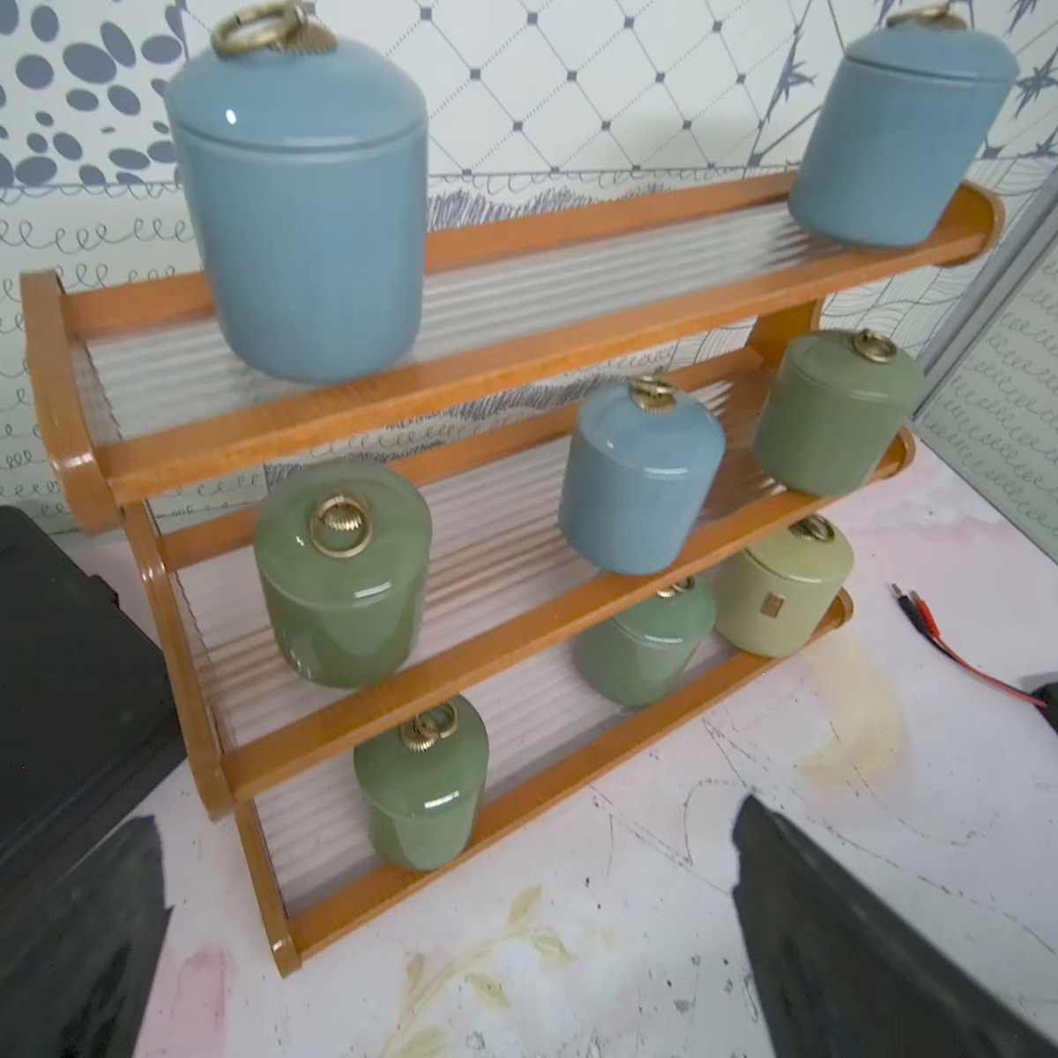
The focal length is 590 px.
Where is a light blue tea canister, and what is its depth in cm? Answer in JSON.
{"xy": [298, 115], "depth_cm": 15.2}
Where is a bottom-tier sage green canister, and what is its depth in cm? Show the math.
Pixel: (421, 769)
Opposite edges: (368, 821), (488, 761)
Span in the image = √((488 - 368)² + (821 - 761)²) = 134 px
Physical span ≈ 7.0 cm
Distance from the camera = focal length · physical span / span in the image = 590 · 7.0 / 134 = 30.8 cm
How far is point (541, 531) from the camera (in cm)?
35.6
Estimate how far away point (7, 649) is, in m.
0.37
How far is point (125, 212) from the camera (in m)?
0.38
